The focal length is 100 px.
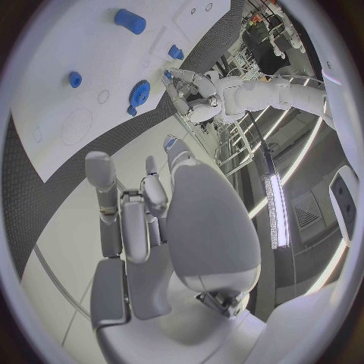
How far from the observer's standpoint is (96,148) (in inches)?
8.43

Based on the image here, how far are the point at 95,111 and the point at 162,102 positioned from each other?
0.311 meters

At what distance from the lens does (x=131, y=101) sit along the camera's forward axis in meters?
0.194

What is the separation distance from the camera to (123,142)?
1.153ft

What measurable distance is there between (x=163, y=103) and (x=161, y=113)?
3.05 inches

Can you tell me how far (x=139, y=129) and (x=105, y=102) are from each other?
0.270 m

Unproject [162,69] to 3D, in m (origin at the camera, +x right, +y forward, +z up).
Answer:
(-0.040, 0.200, 0.231)

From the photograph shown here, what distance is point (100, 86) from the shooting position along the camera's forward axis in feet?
0.355

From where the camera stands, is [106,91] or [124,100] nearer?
[106,91]

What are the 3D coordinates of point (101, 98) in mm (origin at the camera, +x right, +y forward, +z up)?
(-136, 126, 118)

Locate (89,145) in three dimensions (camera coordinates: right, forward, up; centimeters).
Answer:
(-20.7, 17.7, 6.8)

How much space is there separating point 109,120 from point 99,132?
33 mm

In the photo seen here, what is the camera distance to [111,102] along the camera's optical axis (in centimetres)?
15.7

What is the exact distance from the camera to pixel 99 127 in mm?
173

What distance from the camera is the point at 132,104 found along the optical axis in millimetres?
202

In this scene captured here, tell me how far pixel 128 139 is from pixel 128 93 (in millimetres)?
213

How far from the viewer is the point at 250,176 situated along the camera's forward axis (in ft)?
7.068

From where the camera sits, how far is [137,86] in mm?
180

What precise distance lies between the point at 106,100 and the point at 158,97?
0.695 feet
